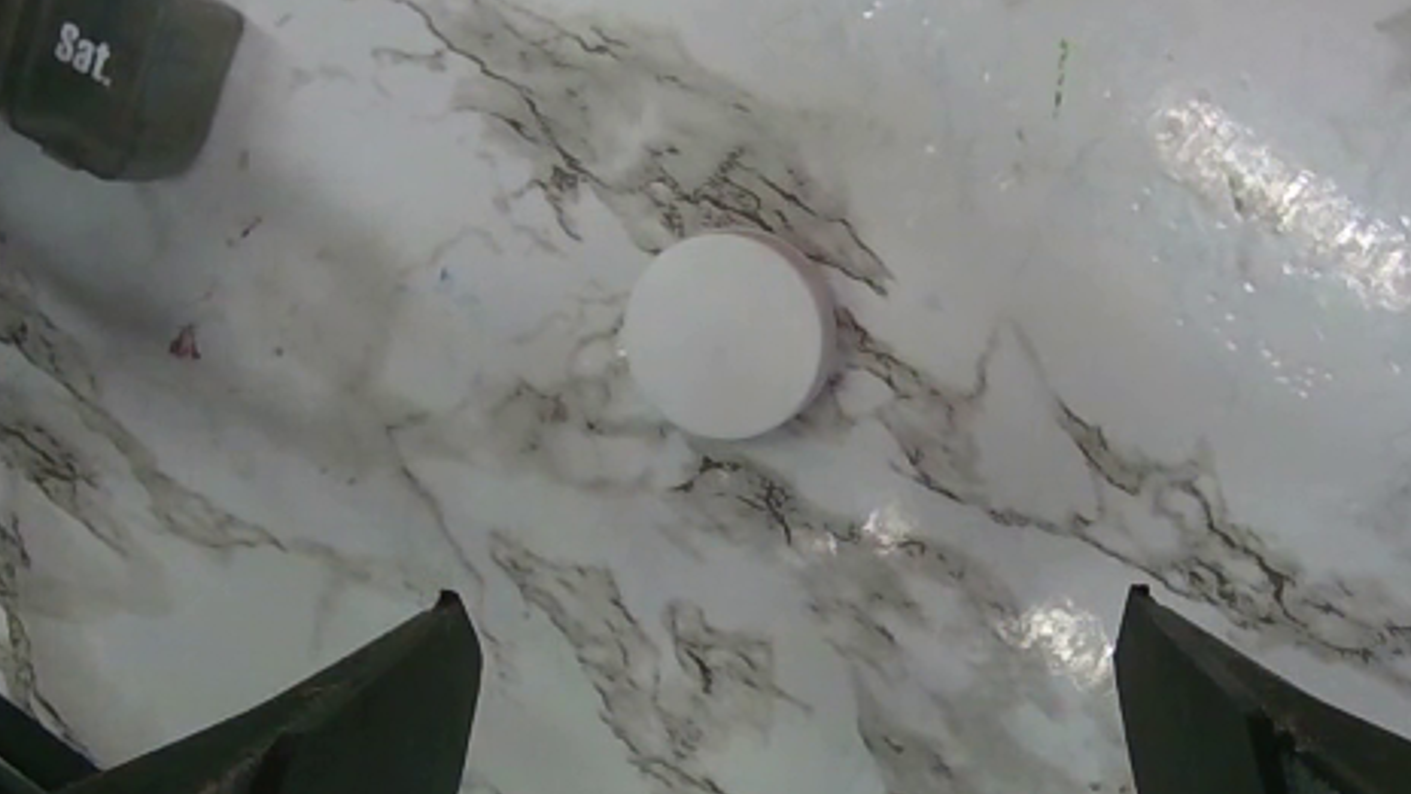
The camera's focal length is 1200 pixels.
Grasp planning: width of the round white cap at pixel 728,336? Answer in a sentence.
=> In reality, the round white cap at pixel 728,336 is 0.040 m wide.
